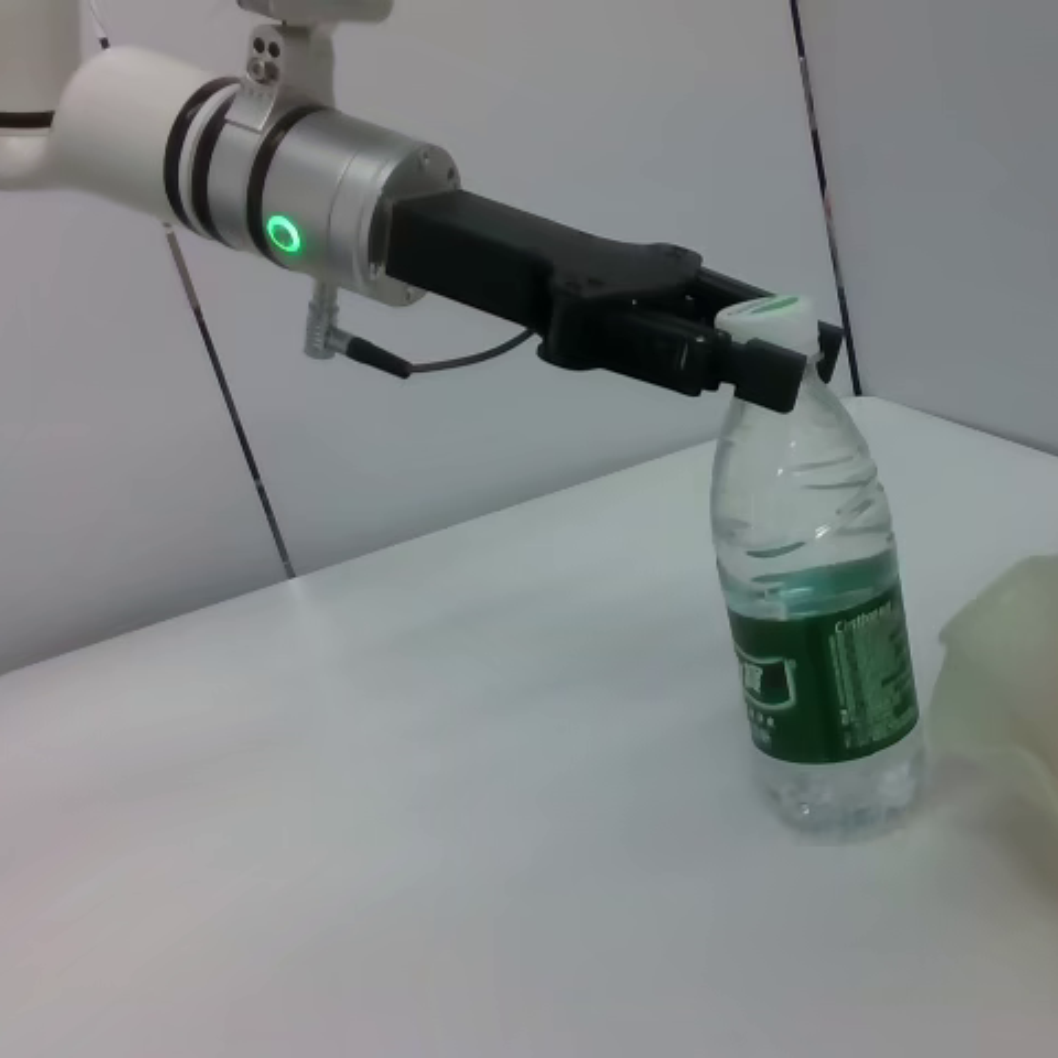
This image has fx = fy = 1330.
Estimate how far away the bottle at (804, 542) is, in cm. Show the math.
Physical span ≈ 18.6 cm
Endpoints: (764, 301), (853, 833)
Apparent span = √((853 - 764)² + (833 - 301)²) = 539 px
Depth = focal length × physical span / apparent span = 1330 × 18.6 / 539 = 45.9 cm
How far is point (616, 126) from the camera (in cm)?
86.2
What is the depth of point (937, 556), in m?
0.679
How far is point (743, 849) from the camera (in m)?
0.475
